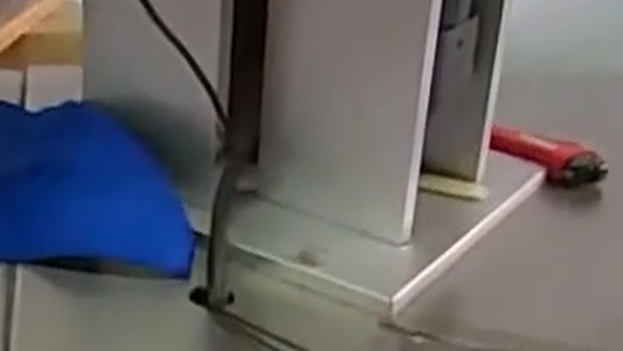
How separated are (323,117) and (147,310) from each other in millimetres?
162

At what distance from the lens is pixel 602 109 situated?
3.353 feet

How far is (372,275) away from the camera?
22.99 inches

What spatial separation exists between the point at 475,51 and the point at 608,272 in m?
0.156

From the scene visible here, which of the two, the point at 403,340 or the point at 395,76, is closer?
the point at 403,340

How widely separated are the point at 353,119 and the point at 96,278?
6.89 inches

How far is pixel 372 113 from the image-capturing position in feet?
2.044

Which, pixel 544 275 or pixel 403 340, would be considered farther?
pixel 544 275

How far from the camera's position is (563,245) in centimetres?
68.1

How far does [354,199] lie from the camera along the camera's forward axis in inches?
25.06

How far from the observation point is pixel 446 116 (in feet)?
2.192

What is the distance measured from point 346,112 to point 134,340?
190 millimetres

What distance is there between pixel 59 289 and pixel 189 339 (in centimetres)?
9.2

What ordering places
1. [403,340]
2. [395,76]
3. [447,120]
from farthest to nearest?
[447,120]
[395,76]
[403,340]

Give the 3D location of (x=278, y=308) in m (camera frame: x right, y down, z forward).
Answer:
(-0.018, 0.072, 0.582)

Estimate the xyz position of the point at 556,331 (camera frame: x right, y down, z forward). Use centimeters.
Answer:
(13.1, 8.4, 57.3)

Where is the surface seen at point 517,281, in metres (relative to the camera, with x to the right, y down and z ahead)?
(0.120, 0.061, 0.621)

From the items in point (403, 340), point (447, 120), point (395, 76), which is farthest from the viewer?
point (447, 120)

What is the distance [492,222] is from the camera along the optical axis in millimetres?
682

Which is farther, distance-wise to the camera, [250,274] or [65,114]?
[65,114]

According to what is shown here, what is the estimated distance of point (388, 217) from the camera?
0.625 meters

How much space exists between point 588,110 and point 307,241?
1.663 ft

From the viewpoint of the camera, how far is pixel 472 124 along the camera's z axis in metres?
0.684
